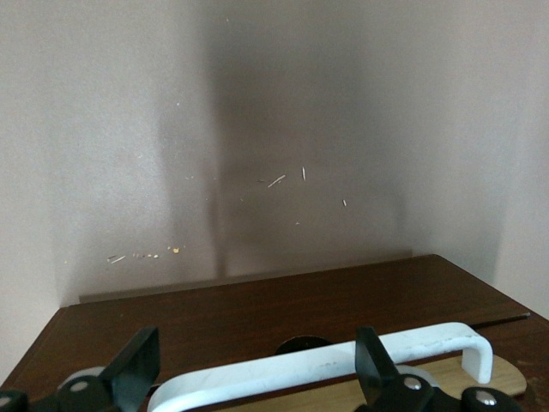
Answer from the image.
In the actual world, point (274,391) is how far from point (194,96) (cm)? 20 centimetres.
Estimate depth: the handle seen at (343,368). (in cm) 15 centimetres.
